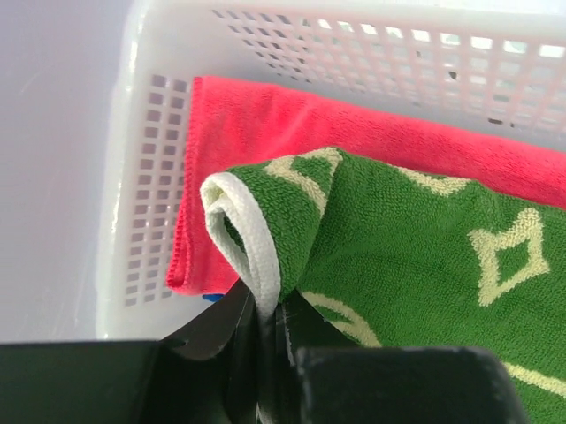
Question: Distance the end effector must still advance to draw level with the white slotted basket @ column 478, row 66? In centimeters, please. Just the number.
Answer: 4.8

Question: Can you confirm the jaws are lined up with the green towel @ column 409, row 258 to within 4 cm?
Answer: No.

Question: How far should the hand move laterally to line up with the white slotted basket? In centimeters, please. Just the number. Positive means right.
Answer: 8.1

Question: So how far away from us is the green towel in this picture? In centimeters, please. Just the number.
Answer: 16.0

